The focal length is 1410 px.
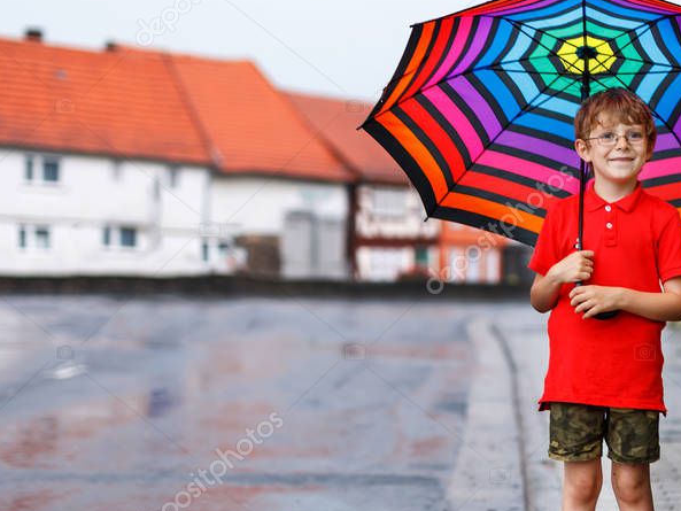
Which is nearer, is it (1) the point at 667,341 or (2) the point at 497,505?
(2) the point at 497,505

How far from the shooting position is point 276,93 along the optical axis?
62.4 m

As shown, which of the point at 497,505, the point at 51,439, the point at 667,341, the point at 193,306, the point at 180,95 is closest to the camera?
the point at 497,505

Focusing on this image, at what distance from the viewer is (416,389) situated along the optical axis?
13.7 m

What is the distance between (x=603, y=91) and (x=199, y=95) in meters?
54.9

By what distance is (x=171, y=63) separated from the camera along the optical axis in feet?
195

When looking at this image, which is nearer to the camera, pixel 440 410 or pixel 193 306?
pixel 440 410

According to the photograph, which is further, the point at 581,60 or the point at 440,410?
the point at 440,410

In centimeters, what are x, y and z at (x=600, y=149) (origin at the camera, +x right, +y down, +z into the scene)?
(84, -34, 457)

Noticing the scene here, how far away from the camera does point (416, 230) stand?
2497 inches

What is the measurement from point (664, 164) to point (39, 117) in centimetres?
5077

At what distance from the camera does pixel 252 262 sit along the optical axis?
2295 inches

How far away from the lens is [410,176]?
503 cm

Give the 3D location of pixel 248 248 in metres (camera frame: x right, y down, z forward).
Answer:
(-3.78, -0.28, 58.80)

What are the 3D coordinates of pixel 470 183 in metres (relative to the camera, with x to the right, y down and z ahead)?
(0.47, -0.26, 5.09)

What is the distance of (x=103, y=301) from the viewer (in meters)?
31.8

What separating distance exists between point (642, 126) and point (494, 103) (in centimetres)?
71

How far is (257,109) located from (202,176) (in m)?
5.22

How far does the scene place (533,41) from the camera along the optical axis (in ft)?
15.9

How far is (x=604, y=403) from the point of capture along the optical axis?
4.48 metres

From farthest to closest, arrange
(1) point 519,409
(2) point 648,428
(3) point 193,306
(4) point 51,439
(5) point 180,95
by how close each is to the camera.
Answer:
(5) point 180,95 > (3) point 193,306 > (1) point 519,409 > (4) point 51,439 > (2) point 648,428

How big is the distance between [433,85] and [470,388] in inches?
356

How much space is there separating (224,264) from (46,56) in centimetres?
1060
